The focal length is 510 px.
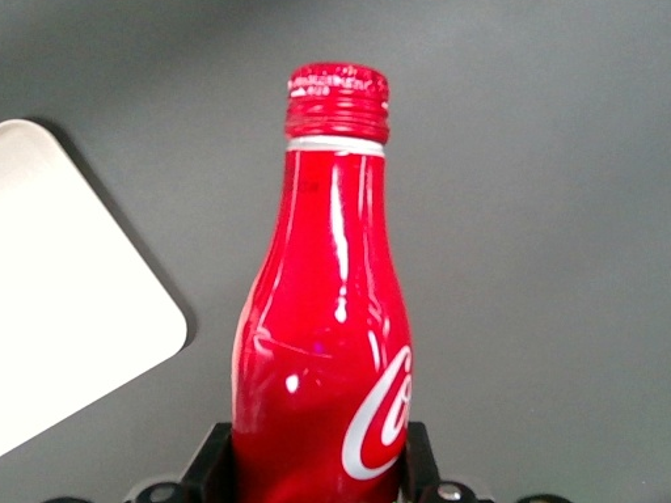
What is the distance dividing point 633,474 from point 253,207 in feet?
1.786

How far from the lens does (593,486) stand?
0.584 metres

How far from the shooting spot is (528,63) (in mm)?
483

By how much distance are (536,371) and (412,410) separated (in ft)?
0.475

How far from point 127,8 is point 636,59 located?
47.8 centimetres

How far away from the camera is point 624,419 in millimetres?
567

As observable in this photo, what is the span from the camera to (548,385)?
1.816 ft

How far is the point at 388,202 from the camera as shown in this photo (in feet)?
1.653

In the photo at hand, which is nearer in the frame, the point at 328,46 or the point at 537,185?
the point at 328,46

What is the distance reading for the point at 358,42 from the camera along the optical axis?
0.474m

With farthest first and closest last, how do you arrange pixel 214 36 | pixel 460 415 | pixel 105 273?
pixel 460 415 → pixel 105 273 → pixel 214 36

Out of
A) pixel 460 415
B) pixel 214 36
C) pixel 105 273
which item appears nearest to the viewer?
pixel 214 36

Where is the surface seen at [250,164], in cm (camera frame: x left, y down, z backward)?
(8.1, -8.3, -49.3)

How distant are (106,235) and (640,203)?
54.1 cm

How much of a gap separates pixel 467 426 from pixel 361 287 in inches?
19.59

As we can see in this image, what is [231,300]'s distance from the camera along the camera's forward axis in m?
0.519

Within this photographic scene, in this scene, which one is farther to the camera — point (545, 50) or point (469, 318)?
point (469, 318)

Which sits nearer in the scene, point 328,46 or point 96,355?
point 328,46

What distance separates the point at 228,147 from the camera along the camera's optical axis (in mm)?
489

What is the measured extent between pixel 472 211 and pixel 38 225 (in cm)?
42.8

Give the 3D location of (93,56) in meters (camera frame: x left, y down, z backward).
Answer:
(0.221, -0.177, -0.470)

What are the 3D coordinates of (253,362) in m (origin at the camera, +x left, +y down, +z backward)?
(0.020, 0.028, -0.125)

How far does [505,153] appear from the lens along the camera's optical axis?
1.638ft
